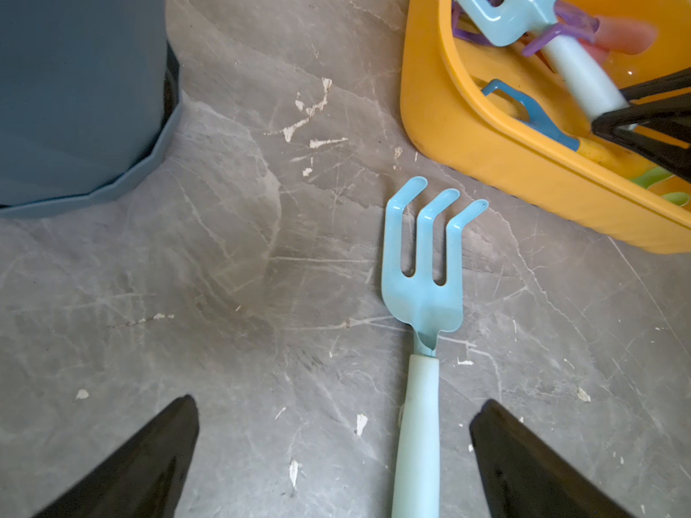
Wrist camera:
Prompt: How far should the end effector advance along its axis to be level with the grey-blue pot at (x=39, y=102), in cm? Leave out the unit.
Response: 2.0

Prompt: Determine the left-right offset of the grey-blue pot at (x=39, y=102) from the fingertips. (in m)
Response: left by 0.075

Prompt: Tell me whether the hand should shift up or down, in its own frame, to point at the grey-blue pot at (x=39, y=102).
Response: up

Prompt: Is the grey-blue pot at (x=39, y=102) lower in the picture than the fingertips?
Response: no

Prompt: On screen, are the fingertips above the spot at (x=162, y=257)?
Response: no

